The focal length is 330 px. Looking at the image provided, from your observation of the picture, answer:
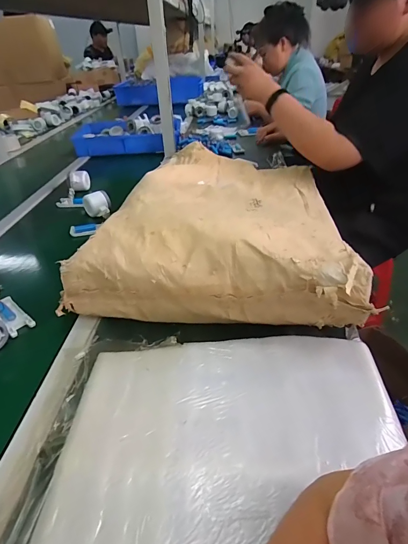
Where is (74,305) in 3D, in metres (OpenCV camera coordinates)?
(-0.202, 0.053, 0.520)

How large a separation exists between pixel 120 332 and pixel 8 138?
1303 millimetres

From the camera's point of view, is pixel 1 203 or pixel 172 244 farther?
pixel 1 203

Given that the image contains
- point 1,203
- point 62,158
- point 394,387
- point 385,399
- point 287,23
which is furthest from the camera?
point 62,158

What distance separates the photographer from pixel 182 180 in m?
0.84

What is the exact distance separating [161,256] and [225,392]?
0.21m

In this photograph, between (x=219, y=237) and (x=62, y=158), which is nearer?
(x=219, y=237)

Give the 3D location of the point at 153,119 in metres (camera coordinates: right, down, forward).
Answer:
(-0.201, -0.611, 1.329)

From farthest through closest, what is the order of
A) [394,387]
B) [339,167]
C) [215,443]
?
1. [394,387]
2. [339,167]
3. [215,443]

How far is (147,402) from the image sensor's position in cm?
40.8

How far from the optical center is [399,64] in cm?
94.8

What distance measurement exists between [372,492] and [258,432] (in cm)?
16.5

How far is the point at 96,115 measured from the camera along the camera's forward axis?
217.3 cm

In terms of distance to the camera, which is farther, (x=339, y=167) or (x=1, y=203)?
(x=1, y=203)

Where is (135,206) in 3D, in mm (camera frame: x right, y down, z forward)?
(-123, -118, 597)

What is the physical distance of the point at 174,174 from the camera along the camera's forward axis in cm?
87.0

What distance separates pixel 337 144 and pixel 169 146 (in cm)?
60.8

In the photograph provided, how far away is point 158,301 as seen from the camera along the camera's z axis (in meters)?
0.49

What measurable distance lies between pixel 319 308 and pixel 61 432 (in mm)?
354

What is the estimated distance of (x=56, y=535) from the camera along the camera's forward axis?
301 mm

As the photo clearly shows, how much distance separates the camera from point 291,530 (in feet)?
0.89

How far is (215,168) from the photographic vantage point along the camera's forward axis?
970 mm

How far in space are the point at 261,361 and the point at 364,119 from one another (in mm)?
1016
